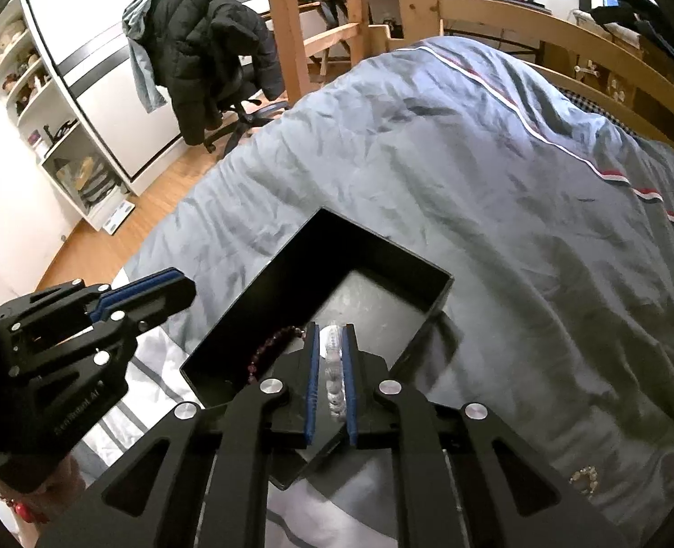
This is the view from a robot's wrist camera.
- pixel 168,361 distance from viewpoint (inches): 8.9
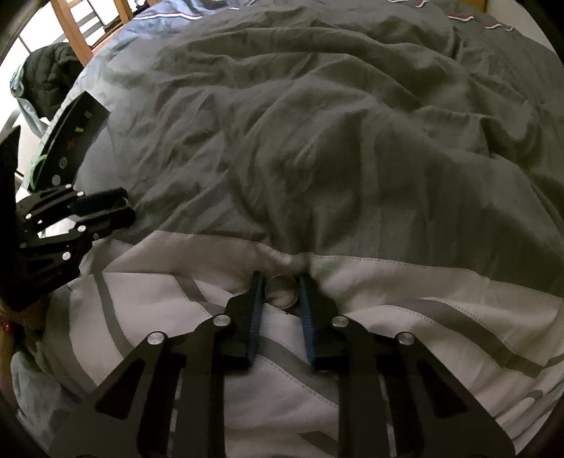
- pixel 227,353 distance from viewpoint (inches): 2.6
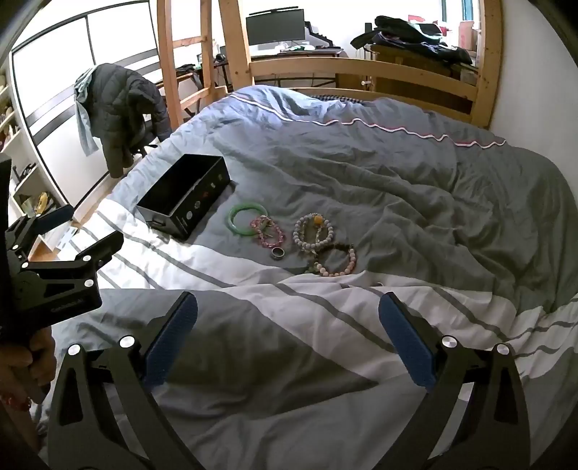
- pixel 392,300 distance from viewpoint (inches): 3.7
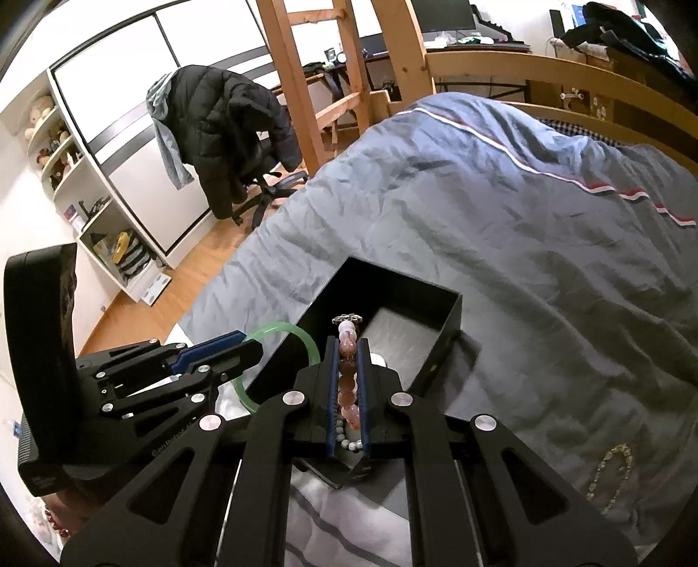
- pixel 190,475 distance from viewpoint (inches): 1.7
